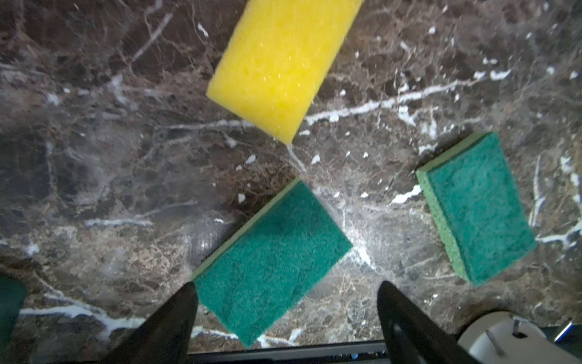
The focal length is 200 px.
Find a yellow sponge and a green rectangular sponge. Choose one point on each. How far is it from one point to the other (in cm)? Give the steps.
Yellow sponge: at (288, 35), depth: about 14.2 cm
Green rectangular sponge: at (465, 180), depth: about 17.3 cm
Gap in the image plane: about 17.8 cm
Depth gap = 17.3 - 14.2 = 3.1 cm
Total distance = sqrt(gap in the image plane^2 + depth gap^2) = sqrt(17.8^2 + 3.1^2) = 18.1 cm
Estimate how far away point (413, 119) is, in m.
0.183
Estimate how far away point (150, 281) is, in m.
0.168
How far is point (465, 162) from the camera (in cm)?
17.1
